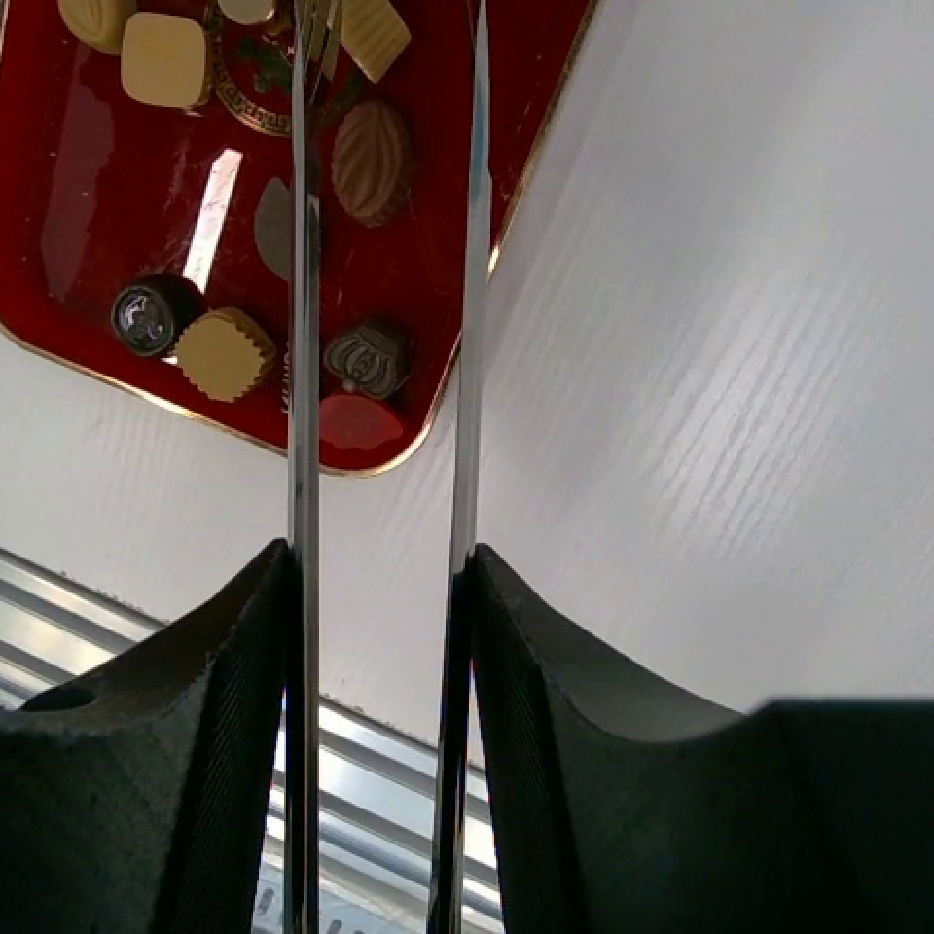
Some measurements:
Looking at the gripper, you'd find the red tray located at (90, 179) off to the left in this shot.
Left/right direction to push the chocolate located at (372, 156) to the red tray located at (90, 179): left.
